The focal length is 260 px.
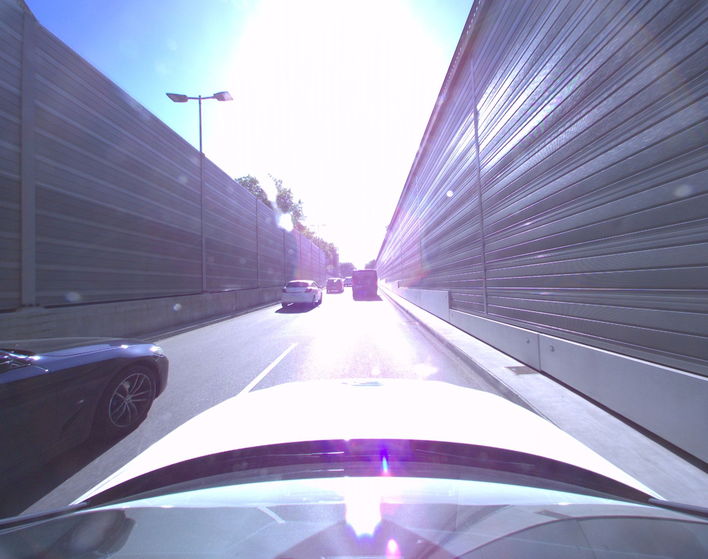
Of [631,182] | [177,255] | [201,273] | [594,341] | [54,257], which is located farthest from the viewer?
[201,273]

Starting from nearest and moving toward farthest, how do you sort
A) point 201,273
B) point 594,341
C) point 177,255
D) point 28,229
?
point 594,341 < point 28,229 < point 177,255 < point 201,273

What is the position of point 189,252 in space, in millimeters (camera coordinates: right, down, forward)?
(-5739, -867, 8987)

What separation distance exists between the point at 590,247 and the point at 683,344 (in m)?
1.16

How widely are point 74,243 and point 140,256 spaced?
157 cm

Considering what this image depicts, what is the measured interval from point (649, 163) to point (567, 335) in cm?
190

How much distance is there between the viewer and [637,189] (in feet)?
7.69

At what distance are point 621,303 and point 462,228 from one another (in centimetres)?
423

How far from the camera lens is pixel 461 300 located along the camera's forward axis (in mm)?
6753

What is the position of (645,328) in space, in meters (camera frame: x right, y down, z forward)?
(2.51, 0.43, 2.31)

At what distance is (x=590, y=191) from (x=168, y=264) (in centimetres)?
977

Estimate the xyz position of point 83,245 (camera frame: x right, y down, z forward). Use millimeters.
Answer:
(-5851, -688, 5638)

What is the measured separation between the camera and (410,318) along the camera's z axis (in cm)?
970

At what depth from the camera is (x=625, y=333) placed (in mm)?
2519

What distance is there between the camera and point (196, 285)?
926 centimetres

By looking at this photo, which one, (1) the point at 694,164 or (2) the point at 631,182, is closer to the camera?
(1) the point at 694,164

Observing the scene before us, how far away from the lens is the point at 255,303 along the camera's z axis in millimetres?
13769

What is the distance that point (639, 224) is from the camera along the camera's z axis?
234cm

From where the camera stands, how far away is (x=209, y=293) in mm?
9791

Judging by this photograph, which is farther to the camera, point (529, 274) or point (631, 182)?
point (529, 274)

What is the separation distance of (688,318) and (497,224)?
308cm

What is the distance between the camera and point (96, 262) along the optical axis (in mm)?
5848
